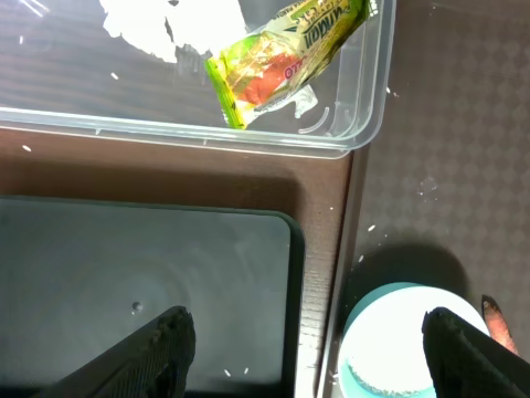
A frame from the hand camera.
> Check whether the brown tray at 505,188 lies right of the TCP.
yes
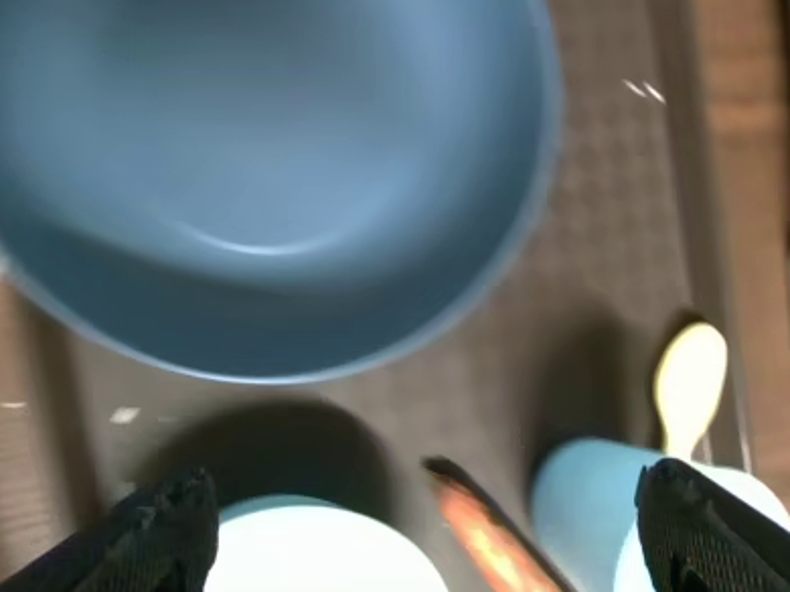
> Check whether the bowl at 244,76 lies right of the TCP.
no
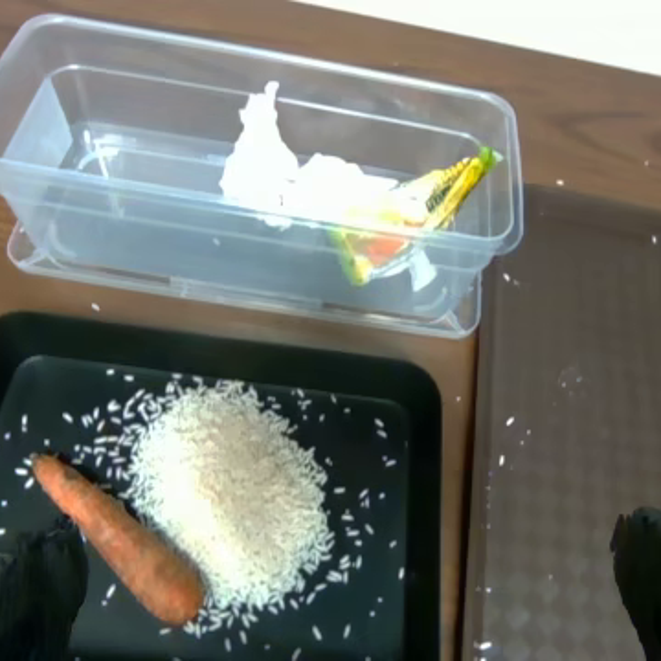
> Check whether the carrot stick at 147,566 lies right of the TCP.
no
